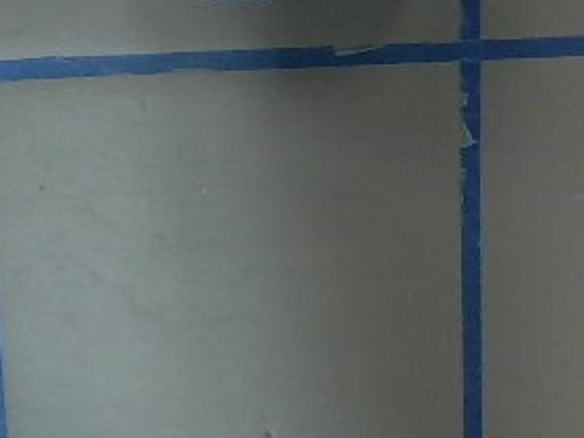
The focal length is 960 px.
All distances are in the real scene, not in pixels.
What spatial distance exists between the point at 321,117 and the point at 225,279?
0.09 metres

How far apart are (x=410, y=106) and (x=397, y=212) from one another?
52 mm

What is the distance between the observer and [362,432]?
0.50 metres

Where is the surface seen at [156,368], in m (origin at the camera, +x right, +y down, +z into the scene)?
(-0.068, 0.075, 0.486)

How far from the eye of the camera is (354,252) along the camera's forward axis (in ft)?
1.58

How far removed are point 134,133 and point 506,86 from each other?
0.592 feet

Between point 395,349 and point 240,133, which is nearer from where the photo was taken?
point 240,133

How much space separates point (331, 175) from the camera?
1.554ft

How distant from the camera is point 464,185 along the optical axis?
0.48m

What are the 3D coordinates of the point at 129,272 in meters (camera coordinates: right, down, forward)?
(-0.080, 0.027, 0.475)

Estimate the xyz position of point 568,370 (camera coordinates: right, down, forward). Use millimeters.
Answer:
(138, 76, 506)

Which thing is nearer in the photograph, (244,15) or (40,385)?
(244,15)

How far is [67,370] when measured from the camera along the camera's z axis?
0.48 m

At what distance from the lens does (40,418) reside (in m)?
0.49

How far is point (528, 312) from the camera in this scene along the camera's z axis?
19.60 inches

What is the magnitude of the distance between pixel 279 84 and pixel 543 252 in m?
0.15

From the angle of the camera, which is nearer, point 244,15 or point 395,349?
point 244,15

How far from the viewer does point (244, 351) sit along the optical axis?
1.603 ft

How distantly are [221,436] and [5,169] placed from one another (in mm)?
174

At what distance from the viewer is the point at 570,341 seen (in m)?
0.50

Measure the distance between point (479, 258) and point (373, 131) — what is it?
0.08 metres
